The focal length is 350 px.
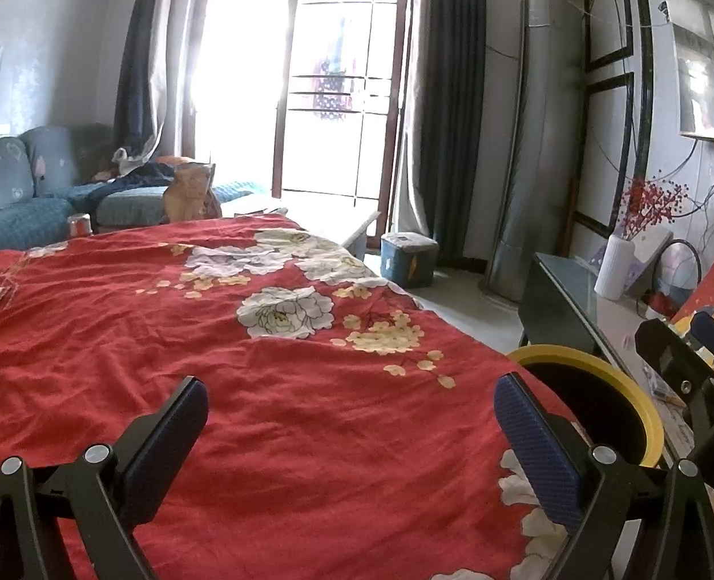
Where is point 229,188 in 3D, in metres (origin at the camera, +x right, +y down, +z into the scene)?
(-0.720, -0.575, 1.849)

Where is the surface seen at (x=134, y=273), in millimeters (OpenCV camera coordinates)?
(-322, -24, 436)

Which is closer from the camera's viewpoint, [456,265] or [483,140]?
[483,140]

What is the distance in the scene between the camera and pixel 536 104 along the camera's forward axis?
4.793 feet

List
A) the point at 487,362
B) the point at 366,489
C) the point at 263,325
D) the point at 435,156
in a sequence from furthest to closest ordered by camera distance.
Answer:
the point at 435,156 > the point at 263,325 > the point at 487,362 > the point at 366,489

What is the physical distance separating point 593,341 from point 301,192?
2222 millimetres

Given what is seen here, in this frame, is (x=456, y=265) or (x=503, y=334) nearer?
(x=503, y=334)

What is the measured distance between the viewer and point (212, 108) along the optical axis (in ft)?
7.629

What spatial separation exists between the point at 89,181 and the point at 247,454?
2851 mm

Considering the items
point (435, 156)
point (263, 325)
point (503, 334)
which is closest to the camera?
point (263, 325)

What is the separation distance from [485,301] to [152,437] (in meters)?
1.942

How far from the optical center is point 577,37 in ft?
4.187

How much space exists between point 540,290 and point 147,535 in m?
1.333

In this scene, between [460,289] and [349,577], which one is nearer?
[349,577]

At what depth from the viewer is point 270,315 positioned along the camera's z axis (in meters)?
0.380

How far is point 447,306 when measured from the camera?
1.772m

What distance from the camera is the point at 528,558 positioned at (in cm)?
14.1

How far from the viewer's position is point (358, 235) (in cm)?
151.1

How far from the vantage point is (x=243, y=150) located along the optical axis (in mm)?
2432

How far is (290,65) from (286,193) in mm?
965

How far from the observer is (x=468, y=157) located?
6.215 feet

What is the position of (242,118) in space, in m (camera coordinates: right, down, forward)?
(-0.860, -1.296, 2.334)

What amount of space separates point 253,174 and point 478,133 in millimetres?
1641
